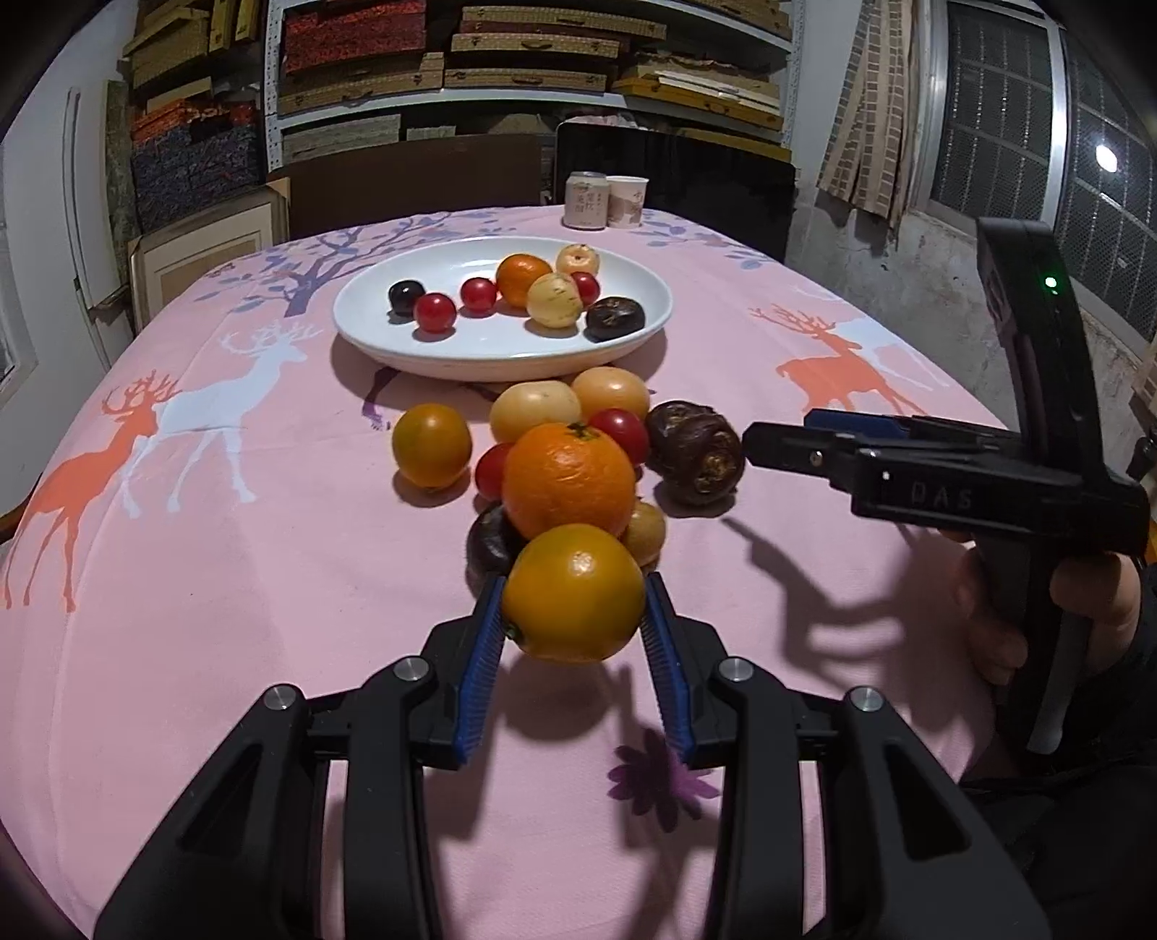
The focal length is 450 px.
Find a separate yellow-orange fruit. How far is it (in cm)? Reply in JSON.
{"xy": [432, 445], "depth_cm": 18.1}
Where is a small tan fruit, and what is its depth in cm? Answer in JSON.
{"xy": [646, 533], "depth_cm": 16.2}
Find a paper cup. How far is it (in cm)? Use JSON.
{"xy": [626, 201], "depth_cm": 59.1}
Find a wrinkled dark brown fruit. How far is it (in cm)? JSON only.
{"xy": [695, 453], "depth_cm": 18.7}
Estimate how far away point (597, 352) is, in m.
0.24
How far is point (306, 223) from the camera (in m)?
1.05
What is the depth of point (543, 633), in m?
0.10
